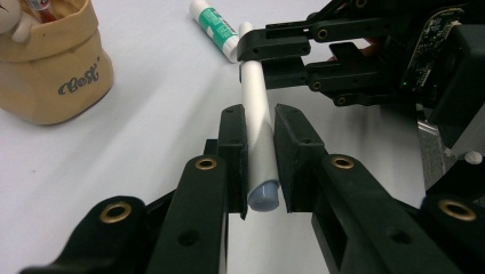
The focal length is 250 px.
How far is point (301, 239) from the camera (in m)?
0.174
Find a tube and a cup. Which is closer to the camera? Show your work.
Tube: at (214, 26), depth ≈ 27.2 cm
Cup: at (52, 73), depth ≈ 16.2 cm
Depths: 16.2 < 27.2
Answer: cup
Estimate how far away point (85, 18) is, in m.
0.165
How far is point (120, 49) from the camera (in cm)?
25.8
